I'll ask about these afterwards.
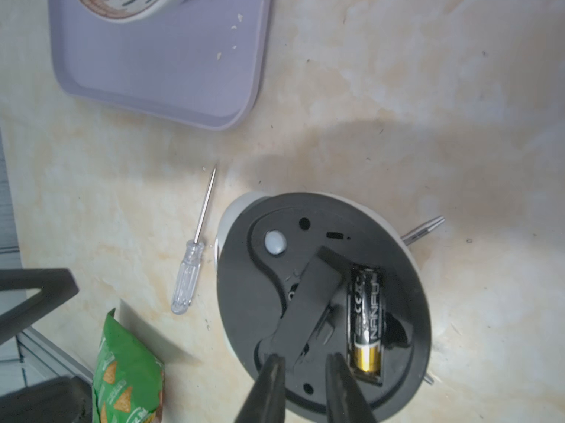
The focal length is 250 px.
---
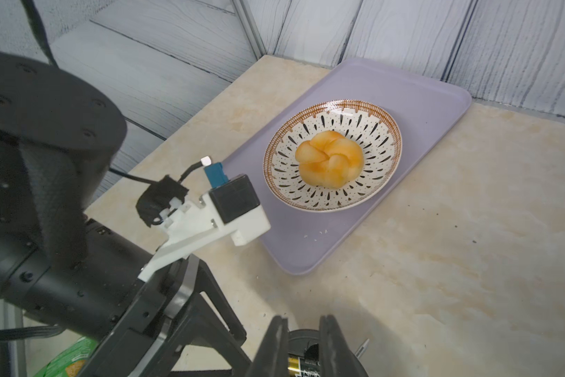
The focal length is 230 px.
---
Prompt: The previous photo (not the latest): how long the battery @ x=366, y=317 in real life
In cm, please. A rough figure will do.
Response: 5 cm.

